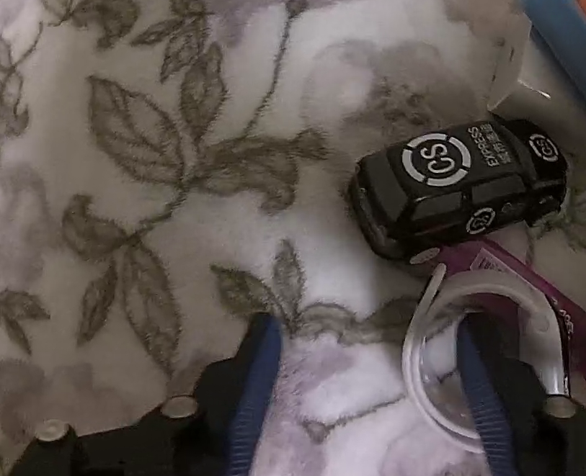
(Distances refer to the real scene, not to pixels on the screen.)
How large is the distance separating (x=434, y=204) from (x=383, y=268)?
0.114 ft

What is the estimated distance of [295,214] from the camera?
0.142 meters

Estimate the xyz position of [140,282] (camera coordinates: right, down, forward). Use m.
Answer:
(-0.051, 0.015, 0.141)

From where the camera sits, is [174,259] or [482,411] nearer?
[482,411]

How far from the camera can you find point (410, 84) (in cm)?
14.6

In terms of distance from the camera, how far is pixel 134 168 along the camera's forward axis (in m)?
0.146

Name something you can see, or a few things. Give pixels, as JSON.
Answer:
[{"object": "clear plastic ring", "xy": [439, 364]}]

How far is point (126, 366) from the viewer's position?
5.43 inches

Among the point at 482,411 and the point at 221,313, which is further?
the point at 221,313

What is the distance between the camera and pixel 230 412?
8.6 centimetres

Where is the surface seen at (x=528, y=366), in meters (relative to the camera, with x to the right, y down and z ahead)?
(0.051, 0.030, 0.086)

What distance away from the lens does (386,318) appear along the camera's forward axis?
137mm

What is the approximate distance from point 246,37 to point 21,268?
11.9cm

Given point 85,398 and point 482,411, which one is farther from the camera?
point 85,398

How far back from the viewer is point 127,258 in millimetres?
142

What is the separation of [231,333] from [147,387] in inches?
1.38

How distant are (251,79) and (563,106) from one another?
0.348 ft

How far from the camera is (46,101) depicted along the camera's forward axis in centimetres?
15.0
